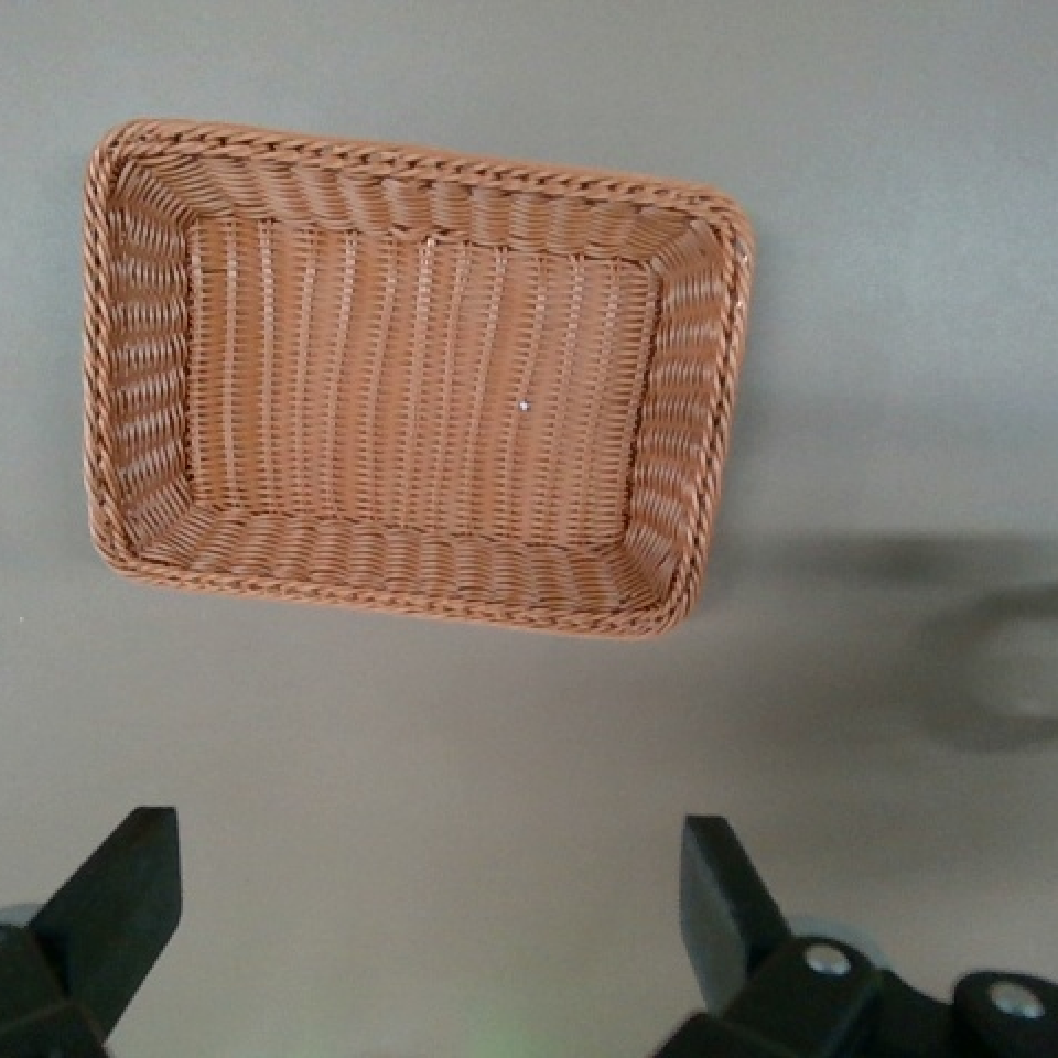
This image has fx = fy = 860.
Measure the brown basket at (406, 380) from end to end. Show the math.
True size ≈ 34.2 cm
Opposite edges: (87, 343), (729, 416)
Size in the image = √((729 - 87)² + (416 - 343)²) = 646 px
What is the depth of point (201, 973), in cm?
62.0
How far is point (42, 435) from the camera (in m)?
0.522
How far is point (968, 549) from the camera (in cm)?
54.0
